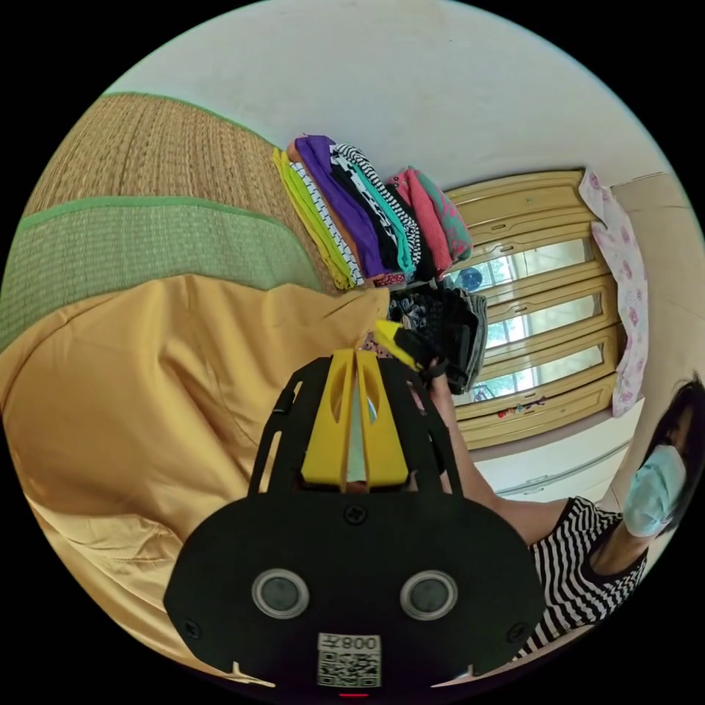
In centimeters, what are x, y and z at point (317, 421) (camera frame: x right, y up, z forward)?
(-1.5, -2.5, 7.9)

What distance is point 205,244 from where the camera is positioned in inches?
5.69

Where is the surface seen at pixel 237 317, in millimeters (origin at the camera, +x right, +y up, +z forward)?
(-103, 36, 163)

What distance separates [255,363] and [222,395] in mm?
43

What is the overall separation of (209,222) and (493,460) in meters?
1.646

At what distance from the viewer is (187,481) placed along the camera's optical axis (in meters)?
0.093

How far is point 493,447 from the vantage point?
1150 millimetres

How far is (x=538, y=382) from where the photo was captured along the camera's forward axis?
0.880 metres

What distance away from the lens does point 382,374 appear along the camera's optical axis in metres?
0.103

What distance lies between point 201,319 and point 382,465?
15.8cm

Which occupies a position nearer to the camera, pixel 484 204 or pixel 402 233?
pixel 402 233

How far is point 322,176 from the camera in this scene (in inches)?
10.89

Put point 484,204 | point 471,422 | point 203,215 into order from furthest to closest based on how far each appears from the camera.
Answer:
point 471,422 → point 484,204 → point 203,215

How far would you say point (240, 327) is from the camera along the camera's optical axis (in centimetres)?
16.4

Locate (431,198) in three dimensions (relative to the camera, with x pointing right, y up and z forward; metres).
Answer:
(0.231, 0.483, 0.487)

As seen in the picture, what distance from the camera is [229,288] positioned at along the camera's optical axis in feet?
0.519

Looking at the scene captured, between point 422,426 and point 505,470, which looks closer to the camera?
point 422,426

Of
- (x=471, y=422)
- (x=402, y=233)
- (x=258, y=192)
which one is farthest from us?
(x=471, y=422)

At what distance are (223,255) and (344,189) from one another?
10.11 inches

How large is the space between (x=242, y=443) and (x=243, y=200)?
0.276 m

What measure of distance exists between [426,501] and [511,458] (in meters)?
1.574

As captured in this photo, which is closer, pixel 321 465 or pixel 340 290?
pixel 321 465

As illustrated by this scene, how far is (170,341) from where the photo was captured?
0.348ft
